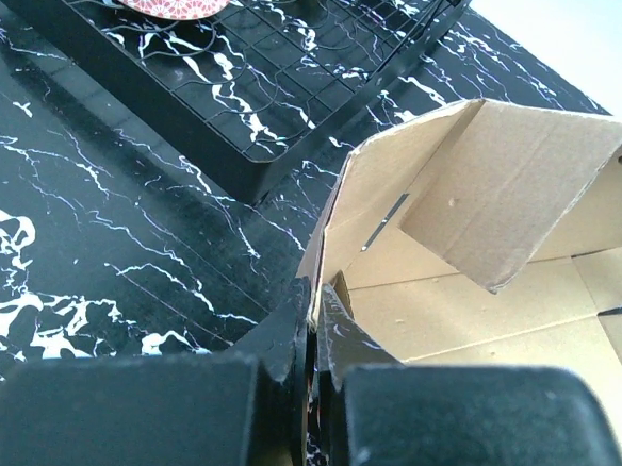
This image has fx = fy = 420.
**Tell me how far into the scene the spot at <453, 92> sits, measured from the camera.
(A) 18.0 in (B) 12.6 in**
A

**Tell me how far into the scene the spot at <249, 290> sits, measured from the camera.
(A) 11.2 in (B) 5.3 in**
A

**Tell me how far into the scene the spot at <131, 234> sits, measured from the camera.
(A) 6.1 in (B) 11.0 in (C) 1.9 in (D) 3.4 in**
B

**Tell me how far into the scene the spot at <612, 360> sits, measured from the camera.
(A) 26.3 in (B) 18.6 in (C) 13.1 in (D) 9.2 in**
C

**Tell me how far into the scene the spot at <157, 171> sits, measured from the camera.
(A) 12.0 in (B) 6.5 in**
A

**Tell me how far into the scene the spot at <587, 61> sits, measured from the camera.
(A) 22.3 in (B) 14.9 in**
A

